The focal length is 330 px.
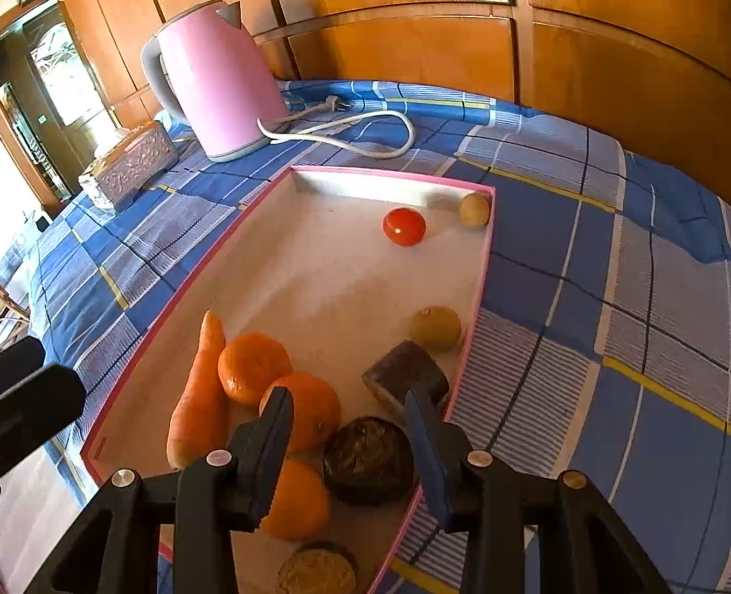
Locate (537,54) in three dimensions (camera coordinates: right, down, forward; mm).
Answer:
(214, -295, 280)

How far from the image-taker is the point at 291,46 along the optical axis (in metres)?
0.44

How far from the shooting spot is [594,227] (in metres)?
0.23

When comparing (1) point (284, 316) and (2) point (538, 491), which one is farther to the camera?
(1) point (284, 316)

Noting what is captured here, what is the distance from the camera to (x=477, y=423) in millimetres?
156

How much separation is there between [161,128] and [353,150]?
1.311ft

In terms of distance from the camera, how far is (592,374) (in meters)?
0.16

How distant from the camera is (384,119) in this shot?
392mm

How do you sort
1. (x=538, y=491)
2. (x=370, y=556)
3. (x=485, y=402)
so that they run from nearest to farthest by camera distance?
1. (x=538, y=491)
2. (x=370, y=556)
3. (x=485, y=402)

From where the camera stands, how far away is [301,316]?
214mm

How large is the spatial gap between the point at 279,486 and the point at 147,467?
111 mm

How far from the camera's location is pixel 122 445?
6.36 inches

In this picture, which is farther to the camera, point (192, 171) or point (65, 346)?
point (192, 171)

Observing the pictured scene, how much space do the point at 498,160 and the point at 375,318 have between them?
21.8cm

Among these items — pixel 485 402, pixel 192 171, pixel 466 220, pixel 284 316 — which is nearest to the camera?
pixel 485 402

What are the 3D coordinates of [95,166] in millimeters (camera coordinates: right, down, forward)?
(-448, -225, 385)

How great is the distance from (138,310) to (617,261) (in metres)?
0.41

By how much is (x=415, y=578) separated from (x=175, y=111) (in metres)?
0.62

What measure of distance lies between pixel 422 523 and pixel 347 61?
563 millimetres

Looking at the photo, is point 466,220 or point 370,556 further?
point 466,220

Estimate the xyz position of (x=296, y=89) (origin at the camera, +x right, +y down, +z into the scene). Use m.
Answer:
(-0.114, -0.361, 0.485)

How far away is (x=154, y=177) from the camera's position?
0.47 meters

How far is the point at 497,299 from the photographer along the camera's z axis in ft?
0.67
